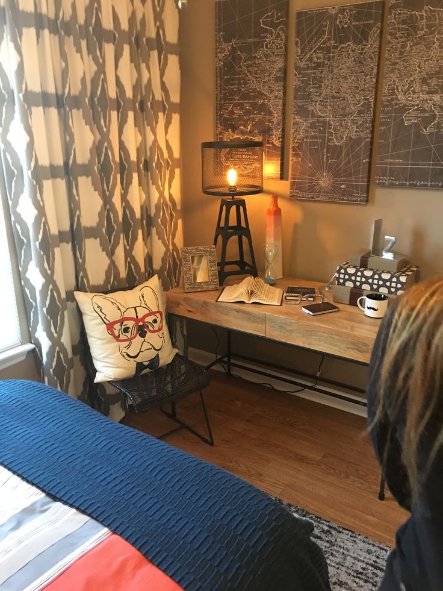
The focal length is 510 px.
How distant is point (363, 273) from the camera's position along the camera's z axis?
228 cm

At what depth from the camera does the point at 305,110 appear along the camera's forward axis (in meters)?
2.53

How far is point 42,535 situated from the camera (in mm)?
1097

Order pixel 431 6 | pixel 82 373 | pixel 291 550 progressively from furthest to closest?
1. pixel 82 373
2. pixel 431 6
3. pixel 291 550

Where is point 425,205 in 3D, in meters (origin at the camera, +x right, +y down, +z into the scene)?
(0.93, -0.41, 2.32)

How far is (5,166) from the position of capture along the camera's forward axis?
204cm

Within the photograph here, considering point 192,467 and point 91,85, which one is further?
point 91,85

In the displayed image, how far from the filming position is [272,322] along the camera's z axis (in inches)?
90.1

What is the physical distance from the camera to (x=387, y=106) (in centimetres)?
229

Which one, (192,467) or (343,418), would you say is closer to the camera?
(192,467)

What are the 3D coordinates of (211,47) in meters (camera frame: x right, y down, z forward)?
(-0.05, -1.37, 2.79)

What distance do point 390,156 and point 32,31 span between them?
1.61m

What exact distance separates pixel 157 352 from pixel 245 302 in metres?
0.49

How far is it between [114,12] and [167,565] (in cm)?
229

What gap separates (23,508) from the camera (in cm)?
119

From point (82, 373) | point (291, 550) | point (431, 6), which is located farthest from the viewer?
point (82, 373)

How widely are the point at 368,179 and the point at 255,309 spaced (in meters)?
0.83

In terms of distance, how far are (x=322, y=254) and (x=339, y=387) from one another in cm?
74

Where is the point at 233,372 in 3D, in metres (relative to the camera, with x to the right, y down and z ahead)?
(0.08, 0.49, 3.19)

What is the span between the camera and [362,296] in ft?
7.48

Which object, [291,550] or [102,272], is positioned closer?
[291,550]

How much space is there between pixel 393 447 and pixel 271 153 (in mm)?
2097

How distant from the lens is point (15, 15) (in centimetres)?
192
